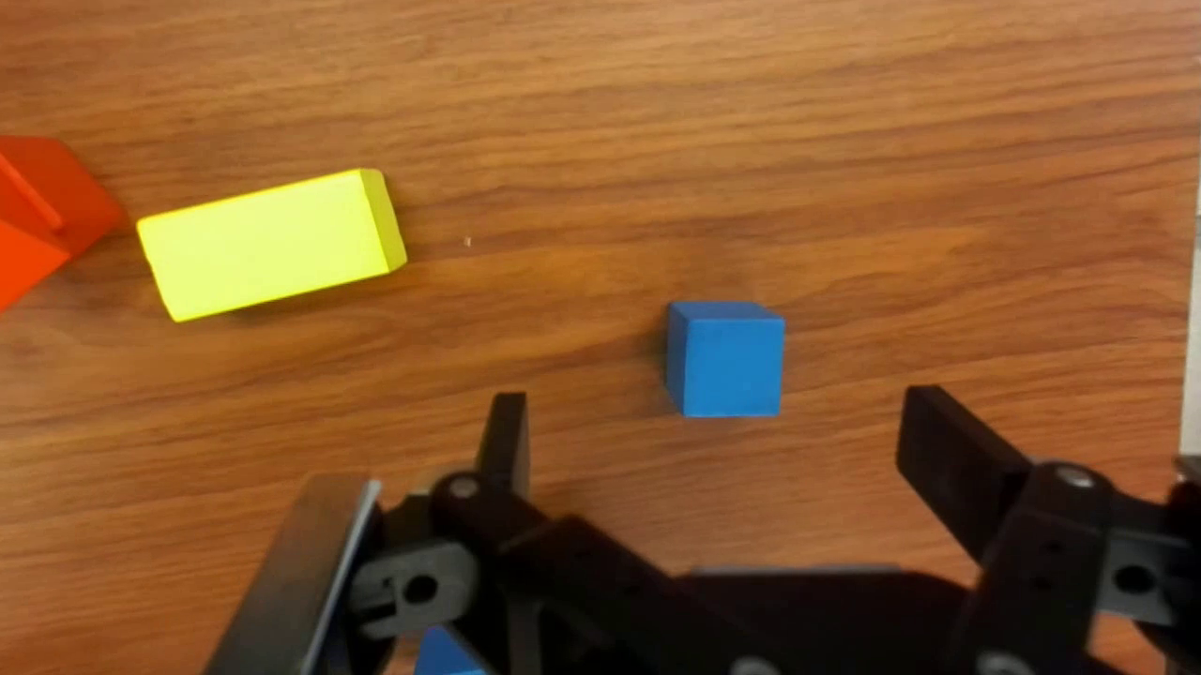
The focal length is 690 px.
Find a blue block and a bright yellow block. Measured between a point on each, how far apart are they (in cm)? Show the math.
Blue block: pixel (723, 334), depth ≈ 19.0 cm
Bright yellow block: pixel (289, 240), depth ≈ 18.2 cm
Gap in the image plane ≈ 11.9 cm
Depth gap = 19.0 - 18.2 = 0.8 cm
Distance = √(gap in the image plane² + depth gap²) = √(11.9² + 0.8²) = 11.9 cm
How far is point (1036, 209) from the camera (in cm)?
22.2
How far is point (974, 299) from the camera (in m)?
0.228
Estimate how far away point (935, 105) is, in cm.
21.2
